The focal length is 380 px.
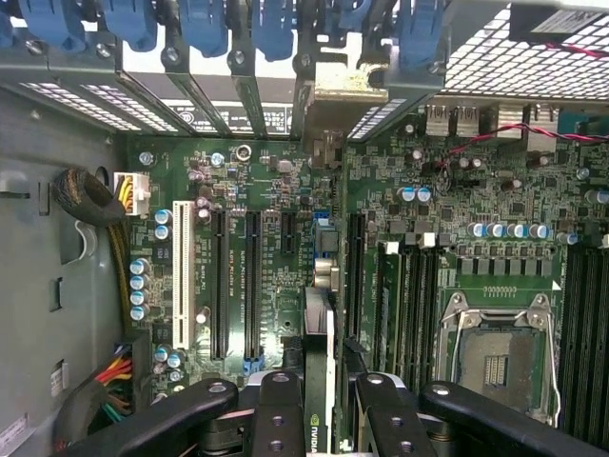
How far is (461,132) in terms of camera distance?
21.4 centimetres

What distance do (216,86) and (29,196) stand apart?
0.09m

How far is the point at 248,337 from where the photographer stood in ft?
0.75

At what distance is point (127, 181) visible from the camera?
197mm

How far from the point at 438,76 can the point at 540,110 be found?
0.392 ft

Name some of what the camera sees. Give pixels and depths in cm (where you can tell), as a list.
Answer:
- gpu (320,323)
- motherboard (284,190): 22.6 cm

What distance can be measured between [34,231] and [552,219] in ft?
0.92

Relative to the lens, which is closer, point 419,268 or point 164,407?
point 164,407

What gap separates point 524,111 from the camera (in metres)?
0.20

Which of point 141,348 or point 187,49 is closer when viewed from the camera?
point 187,49

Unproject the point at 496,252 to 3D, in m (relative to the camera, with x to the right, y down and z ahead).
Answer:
(0.121, 0.012, 0.235)

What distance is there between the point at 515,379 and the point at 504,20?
0.22 meters

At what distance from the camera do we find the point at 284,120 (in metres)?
0.18

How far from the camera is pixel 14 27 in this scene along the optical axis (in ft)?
0.35

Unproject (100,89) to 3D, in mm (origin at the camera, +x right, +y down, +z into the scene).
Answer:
(-72, -51, 131)

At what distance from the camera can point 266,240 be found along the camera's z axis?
22.8cm

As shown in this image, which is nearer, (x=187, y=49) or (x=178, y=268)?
(x=187, y=49)

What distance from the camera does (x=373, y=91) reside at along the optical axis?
12.0 centimetres
